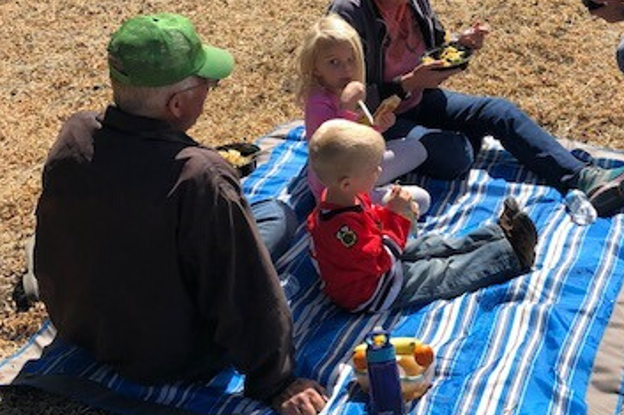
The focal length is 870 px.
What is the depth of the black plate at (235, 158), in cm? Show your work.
Edges: (217, 151), (260, 151)
Actual span ≈ 20.7 cm
Span in the image = 260 - 217 = 43 px
Depth = focal length * actual span / span in the image = 870 * 20.7 / 43 = 418.8 cm
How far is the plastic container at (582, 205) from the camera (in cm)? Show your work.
Edges: (569, 191), (590, 224)
Actual span ≈ 17.2 cm
Span in the image = sqrt((590 - 569)^2 + (224 - 191)^2) = 39 px
Depth = focal length * actual span / span in the image = 870 * 17.2 / 39 = 383.7 cm
